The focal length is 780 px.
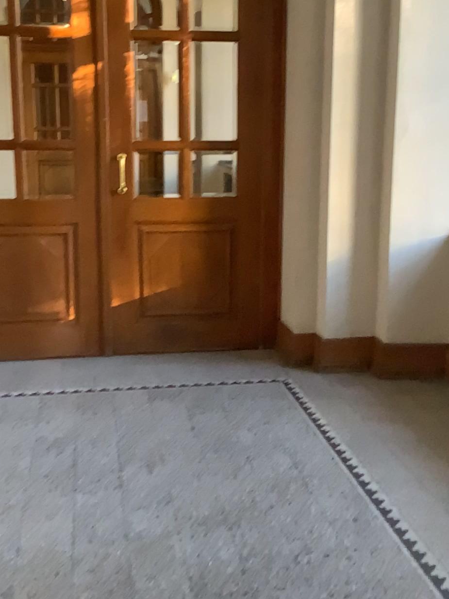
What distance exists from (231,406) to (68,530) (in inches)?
59.0

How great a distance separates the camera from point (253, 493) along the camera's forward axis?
337 cm

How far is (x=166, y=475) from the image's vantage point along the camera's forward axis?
3.53m

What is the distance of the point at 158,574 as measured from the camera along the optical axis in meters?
2.78

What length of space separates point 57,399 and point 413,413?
6.53 ft

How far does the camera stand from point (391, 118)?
460 centimetres

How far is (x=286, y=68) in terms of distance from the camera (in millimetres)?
4876

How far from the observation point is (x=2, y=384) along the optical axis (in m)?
4.66

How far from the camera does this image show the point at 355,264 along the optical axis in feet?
16.0

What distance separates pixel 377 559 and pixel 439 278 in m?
2.27

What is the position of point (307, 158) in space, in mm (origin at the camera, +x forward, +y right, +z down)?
(4809, 523, -878)

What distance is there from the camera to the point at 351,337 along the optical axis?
495cm

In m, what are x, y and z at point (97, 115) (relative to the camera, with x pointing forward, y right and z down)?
(4.88, -0.82, -1.18)

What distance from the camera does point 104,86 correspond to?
484 centimetres

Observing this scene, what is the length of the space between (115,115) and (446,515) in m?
3.10

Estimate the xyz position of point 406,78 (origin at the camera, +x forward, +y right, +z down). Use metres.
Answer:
(4.51, 1.07, -1.30)
